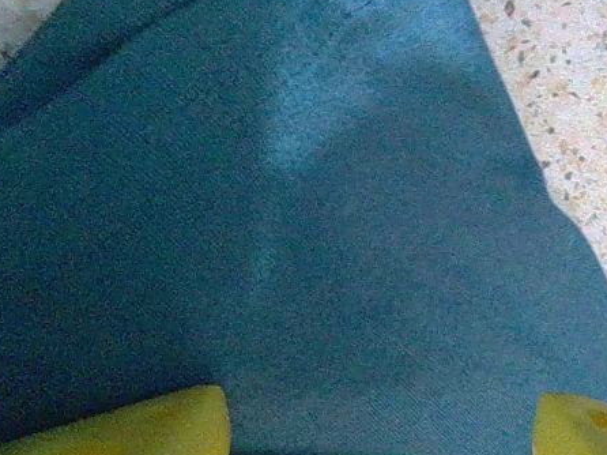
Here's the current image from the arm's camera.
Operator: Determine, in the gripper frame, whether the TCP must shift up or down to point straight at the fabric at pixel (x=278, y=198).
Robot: up
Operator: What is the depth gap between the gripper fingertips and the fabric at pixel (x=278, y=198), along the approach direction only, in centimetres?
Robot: 2.1 centimetres
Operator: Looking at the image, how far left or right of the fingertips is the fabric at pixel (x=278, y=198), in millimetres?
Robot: left 19 millimetres
